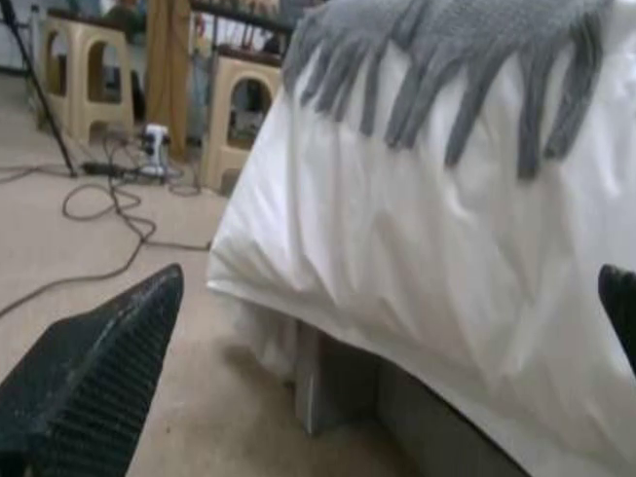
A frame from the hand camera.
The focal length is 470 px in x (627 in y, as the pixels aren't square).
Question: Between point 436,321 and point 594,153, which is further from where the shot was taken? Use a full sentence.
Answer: Of point 594,153 and point 436,321, the one with the larger depth is point 436,321.

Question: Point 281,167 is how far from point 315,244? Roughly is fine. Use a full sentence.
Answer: Measured point to point, point 315,244 and point 281,167 are 0.11 m apart.

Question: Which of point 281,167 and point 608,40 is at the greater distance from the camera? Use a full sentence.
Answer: Of the pair point 281,167 and point 608,40, the one farther out is point 281,167.

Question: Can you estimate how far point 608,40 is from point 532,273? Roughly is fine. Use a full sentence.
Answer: distance from point 532,273 to point 608,40 is roughly 0.14 m

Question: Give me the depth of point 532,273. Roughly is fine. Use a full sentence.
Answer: The photo places point 532,273 at a depth of 0.37 m.

